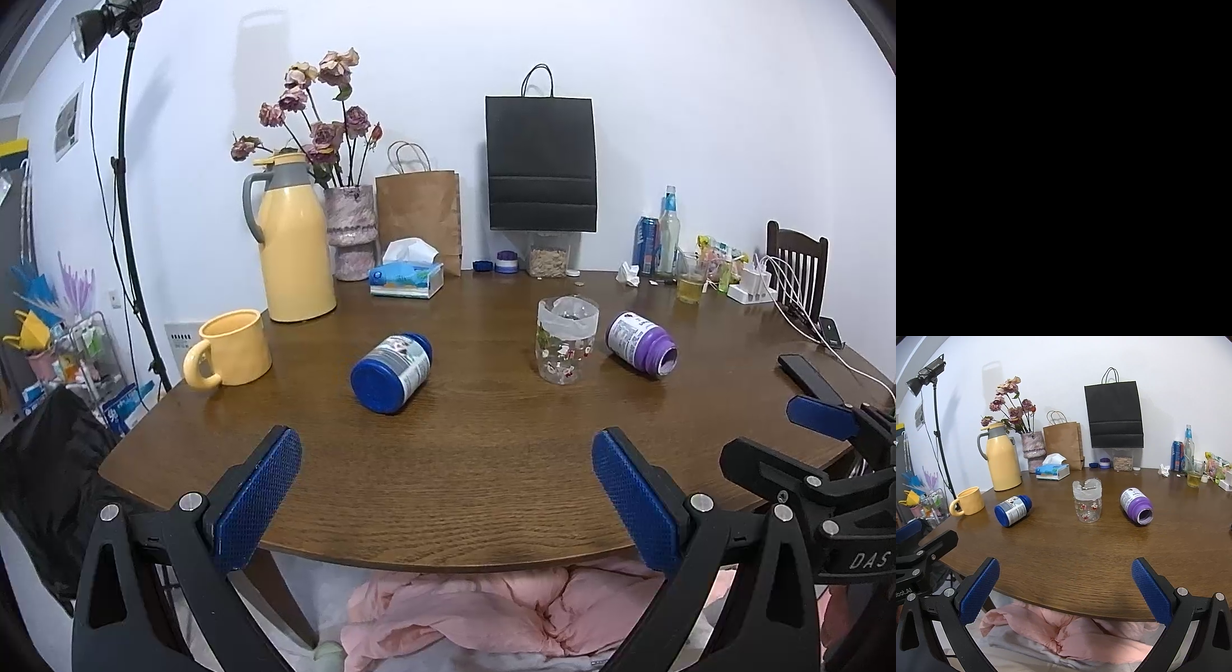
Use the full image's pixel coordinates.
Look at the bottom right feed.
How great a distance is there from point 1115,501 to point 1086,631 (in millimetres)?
363

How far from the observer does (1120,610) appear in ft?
0.561

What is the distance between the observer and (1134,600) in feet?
0.590

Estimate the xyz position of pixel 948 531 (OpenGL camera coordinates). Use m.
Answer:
(-0.112, -0.024, -0.122)

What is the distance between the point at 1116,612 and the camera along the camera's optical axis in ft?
0.556

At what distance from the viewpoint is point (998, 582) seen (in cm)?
24.3

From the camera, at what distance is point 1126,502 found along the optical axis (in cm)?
35.5

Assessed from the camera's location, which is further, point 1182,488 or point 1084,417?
point 1084,417

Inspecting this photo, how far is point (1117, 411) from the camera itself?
0.603m

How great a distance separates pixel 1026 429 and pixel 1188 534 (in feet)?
2.874

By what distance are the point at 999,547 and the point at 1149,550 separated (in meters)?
0.320

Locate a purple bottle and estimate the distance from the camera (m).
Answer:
(1136, 507), 0.320 m

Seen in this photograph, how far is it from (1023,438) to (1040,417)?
178 mm

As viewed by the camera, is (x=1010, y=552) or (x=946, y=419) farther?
(x=946, y=419)

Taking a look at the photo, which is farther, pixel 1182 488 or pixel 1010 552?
pixel 1182 488

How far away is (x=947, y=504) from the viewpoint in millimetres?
1596

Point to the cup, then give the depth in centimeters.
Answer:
(1086, 501), 34.9 centimeters

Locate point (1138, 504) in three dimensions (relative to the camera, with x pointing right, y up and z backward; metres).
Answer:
(0.162, 0.000, -0.320)

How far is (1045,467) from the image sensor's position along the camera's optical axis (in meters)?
0.732

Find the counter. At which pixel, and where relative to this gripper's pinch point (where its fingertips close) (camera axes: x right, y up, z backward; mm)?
(1094, 558), offset (52, -56, -145)

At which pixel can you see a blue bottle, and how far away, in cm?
(1013, 510), 39.6 cm
